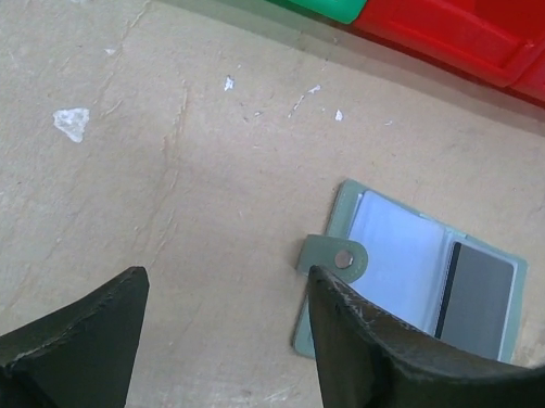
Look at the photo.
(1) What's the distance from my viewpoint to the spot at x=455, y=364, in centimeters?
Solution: The spot at x=455, y=364 sits about 6.8 centimeters away.
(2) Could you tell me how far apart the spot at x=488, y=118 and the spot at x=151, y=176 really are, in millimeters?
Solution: I get 242 millimeters.
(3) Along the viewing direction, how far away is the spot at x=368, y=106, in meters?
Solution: Around 0.270 meters.
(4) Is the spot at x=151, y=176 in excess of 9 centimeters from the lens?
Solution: yes
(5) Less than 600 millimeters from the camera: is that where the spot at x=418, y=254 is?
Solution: yes
